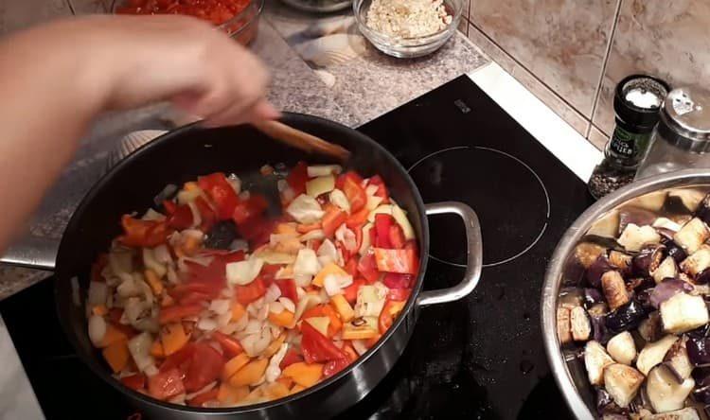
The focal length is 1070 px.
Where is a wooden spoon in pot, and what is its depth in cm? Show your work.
Position in the image: (301, 139)
Edge pixels: (254, 123), (348, 156)
Size in pixels = √((348 − 254)² + (156 − 123)²) = 100 px
True size ≈ 9.1 cm
Distance = focal length × true size ÷ size in pixels = 1070 × 9.1 ÷ 100 = 97.4 cm
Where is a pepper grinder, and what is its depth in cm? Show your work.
Position in the image: (629, 131)
Edge pixels: (597, 199), (650, 76)
Size in pixels = √((650 − 597)² + (199 − 76)²) = 134 px
True size ≈ 11.3 cm
Distance = focal length × true size ÷ size in pixels = 1070 × 11.3 ÷ 134 = 90.2 cm
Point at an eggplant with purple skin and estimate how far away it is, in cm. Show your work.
Position in the image: (626, 317)
Edge pixels: (606, 326), (644, 308)
Size in pixels = √((644 − 606)² + (326 − 308)²) = 42 px
True size ≈ 3.2 cm
Distance = focal length × true size ÷ size in pixels = 1070 × 3.2 ÷ 42 = 81.5 cm
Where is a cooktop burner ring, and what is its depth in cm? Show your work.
Position in the image: (523, 165)
Edge pixels: (449, 148), (532, 246)
Size in pixels = √((532 − 449)² + (246 − 148)²) = 128 px
True size ≈ 11.6 cm
Distance = focal length × true size ÷ size in pixels = 1070 × 11.6 ÷ 128 = 97.0 cm
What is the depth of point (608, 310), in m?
0.832
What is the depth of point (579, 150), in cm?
103.1
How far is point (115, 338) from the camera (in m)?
0.901
